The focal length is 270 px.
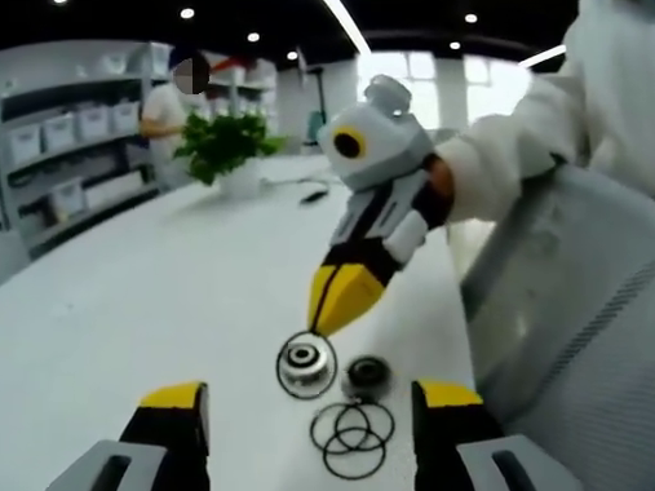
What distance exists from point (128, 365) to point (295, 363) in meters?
0.19

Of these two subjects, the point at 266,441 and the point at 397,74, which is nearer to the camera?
the point at 266,441

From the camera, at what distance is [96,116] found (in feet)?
4.51

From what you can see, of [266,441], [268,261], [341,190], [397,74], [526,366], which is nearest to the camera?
[266,441]

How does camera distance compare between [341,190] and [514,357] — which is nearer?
[514,357]

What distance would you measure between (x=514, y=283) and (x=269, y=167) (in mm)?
1397

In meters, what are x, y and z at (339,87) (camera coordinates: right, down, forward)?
(0.264, -2.899, 4.440)

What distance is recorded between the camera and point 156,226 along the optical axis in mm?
681

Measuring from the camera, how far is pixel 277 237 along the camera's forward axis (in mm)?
519

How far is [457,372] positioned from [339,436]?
0.12m

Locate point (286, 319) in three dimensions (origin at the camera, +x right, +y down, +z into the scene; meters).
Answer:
(-0.045, 0.082, 0.294)

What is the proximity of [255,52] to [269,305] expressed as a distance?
4.98m

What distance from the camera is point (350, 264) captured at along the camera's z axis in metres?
0.18

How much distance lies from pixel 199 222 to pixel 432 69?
515.9 centimetres

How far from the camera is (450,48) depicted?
3.71 m

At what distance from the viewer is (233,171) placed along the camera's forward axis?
2.642 ft

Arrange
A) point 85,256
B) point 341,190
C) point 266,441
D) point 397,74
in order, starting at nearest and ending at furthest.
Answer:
point 266,441 < point 85,256 < point 341,190 < point 397,74

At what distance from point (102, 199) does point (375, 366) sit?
2.62 m

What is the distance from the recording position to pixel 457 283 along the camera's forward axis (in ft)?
1.09

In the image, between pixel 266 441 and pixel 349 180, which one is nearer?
pixel 266 441

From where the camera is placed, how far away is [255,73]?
3706 mm

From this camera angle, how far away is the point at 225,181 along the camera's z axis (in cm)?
82.9

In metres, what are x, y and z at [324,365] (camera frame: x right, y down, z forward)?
(-0.001, 0.100, 0.216)
